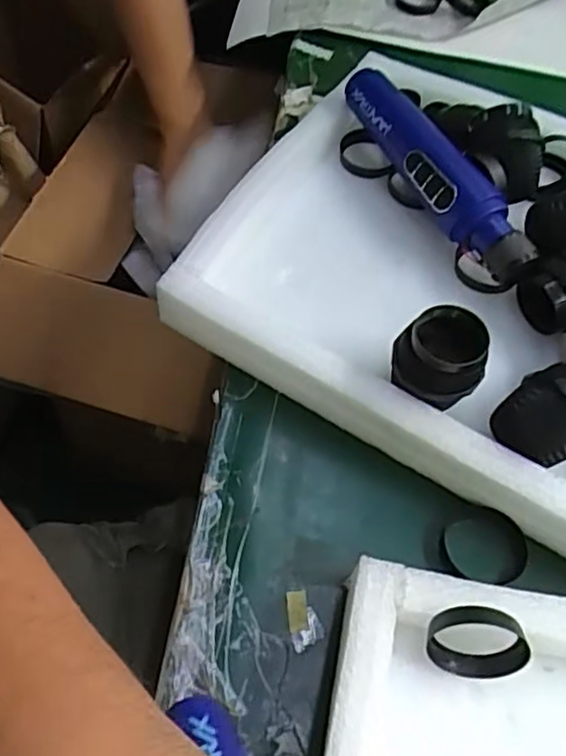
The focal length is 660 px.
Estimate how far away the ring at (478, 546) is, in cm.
36.7
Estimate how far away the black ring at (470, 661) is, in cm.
31.0
